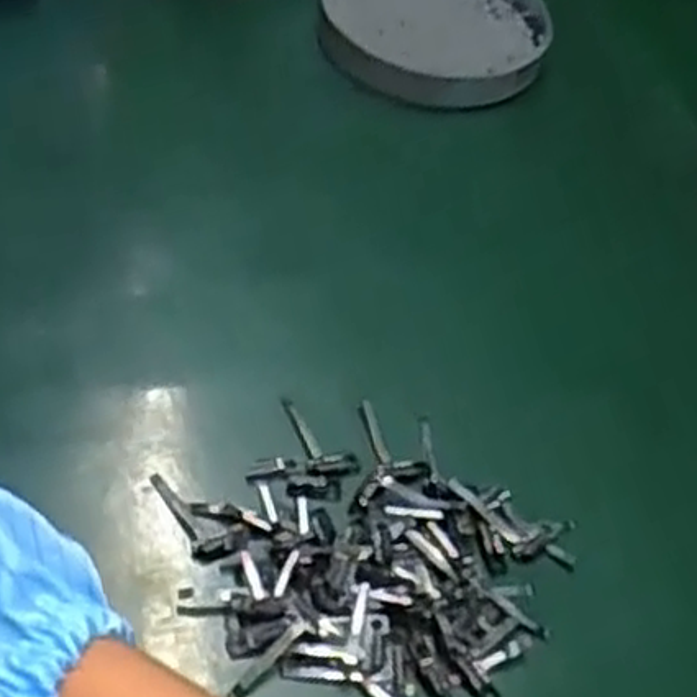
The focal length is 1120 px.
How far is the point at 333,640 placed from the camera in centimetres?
34.0

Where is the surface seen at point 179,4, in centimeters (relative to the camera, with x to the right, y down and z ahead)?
(-8.9, -18.2, 57.2)

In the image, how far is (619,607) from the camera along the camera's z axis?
38.4 centimetres

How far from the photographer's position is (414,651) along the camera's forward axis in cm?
34.4

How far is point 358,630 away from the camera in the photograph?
342 mm

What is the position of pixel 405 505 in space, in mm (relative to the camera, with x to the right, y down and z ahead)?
(18, 51, 377)

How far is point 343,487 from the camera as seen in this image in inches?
15.06

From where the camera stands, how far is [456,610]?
35.4 centimetres

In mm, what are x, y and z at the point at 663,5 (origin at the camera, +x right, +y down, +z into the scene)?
(195, -214, 709)

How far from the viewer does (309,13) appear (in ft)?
1.858

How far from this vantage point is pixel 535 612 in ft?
1.209

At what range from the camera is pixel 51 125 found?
1.895 feet
